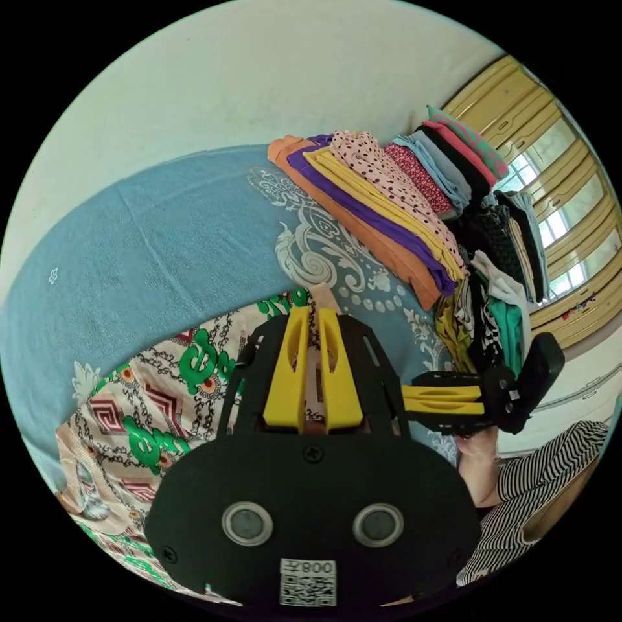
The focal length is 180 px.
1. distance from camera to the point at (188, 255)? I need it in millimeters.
183 millimeters
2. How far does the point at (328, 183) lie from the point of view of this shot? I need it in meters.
0.263 meters
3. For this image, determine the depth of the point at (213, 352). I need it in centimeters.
16.0 centimeters
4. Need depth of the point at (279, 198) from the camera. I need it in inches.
11.1 inches
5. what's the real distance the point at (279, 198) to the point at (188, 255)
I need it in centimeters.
19.1 centimeters
